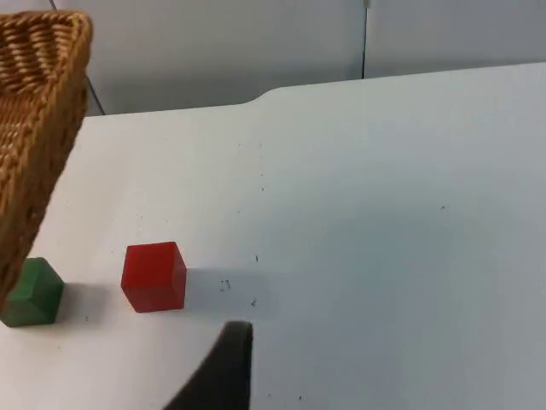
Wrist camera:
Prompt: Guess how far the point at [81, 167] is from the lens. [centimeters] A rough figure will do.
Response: It's roughly 68 centimeters from the lens.

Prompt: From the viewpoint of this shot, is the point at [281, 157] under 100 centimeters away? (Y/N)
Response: Y

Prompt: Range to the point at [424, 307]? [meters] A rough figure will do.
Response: It's roughly 0.50 meters from the lens.

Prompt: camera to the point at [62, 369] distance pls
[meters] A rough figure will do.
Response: Estimated at 0.50 meters.

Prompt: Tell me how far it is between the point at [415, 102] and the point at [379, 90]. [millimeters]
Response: Somewhere around 55 millimeters.

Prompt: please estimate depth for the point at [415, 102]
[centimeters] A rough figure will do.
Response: 69 centimeters.

